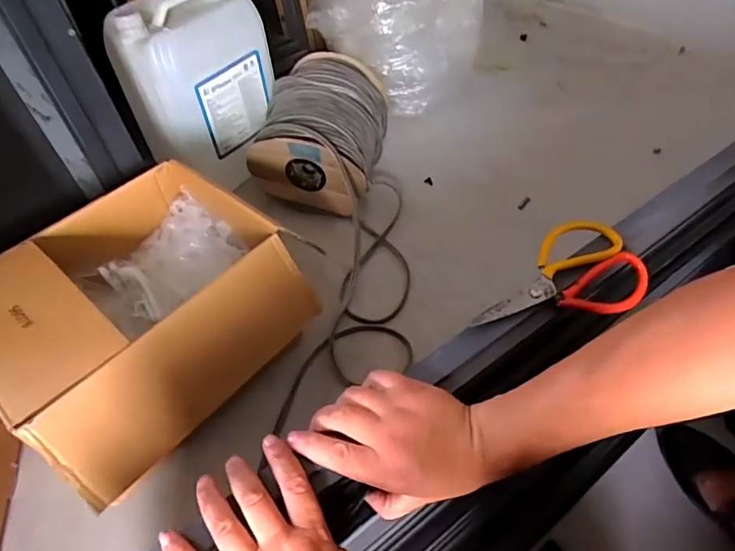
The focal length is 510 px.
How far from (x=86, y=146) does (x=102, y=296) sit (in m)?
0.269

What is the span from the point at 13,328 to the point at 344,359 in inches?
19.64

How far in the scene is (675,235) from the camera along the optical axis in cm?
57.5

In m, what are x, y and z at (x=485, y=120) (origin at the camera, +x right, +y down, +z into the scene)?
(0.363, -0.475, 1.561)

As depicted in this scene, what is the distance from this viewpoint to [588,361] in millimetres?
352

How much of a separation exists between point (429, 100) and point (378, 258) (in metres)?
0.543

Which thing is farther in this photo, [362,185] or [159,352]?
[362,185]

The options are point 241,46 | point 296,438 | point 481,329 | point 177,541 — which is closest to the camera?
point 177,541

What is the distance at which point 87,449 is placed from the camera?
58.7cm

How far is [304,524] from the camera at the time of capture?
347mm

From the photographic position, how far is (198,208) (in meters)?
0.890

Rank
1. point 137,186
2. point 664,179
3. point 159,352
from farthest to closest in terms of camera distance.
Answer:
point 664,179
point 137,186
point 159,352

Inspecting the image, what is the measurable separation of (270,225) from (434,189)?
1.878ft

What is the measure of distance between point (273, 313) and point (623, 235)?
465 millimetres

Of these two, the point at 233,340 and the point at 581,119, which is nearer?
the point at 233,340

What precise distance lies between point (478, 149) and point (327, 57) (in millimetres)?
544

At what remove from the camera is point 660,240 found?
556 mm

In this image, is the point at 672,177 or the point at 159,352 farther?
the point at 672,177

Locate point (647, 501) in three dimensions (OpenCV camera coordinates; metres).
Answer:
(0.397, 0.321, 0.721)

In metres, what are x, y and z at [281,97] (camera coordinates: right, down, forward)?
(-0.185, -0.382, 1.086)

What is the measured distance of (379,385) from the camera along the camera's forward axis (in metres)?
0.414

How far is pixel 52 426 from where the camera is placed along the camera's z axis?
22.43 inches

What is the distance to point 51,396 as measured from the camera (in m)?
0.578
